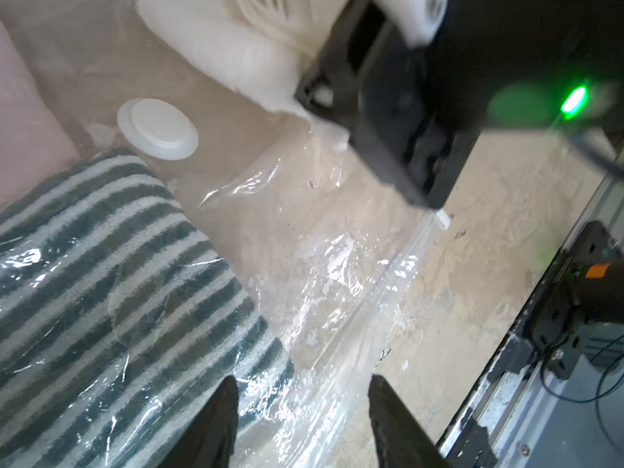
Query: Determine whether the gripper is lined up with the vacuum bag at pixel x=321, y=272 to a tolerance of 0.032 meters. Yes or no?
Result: No.
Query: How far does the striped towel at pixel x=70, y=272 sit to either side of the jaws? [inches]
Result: Left 5.1 inches.
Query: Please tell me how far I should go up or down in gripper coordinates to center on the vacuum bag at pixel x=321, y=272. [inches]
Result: Down 1.9 inches.
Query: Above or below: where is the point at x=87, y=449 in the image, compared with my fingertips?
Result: Below.
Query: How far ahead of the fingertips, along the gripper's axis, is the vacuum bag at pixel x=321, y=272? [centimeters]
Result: About 14.4 centimeters.
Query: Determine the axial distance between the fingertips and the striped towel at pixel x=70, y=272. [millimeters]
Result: About 62 millimeters.
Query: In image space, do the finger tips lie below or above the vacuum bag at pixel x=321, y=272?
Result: Below.
